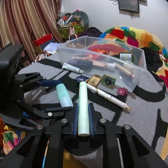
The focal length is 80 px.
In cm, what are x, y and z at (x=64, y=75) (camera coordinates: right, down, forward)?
(-5.9, -2.7, 23.9)

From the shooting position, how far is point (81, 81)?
18.6 centimetres

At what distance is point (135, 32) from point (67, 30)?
1.482 metres

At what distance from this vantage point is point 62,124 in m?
0.069

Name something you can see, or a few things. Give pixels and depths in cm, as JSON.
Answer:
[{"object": "teal bottle", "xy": [63, 94], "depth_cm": 16.7}, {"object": "pale green tube", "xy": [83, 98], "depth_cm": 12.4}]

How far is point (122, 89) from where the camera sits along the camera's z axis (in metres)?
0.177

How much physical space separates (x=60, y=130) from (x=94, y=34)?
41.56 inches

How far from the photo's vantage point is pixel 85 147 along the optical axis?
0.100 m

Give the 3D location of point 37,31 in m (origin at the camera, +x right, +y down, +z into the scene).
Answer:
(-1.014, -1.185, 1.264)

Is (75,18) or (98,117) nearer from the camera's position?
(98,117)

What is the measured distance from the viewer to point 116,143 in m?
0.045

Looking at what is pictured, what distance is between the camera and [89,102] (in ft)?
0.541

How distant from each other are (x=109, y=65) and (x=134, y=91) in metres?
0.097

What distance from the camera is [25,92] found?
0.631 feet

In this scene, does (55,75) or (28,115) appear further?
(55,75)

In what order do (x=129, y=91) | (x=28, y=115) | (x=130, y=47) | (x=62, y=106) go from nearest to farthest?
(x=28, y=115) < (x=62, y=106) < (x=129, y=91) < (x=130, y=47)

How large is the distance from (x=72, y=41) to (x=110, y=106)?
255 mm

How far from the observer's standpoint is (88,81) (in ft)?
0.647
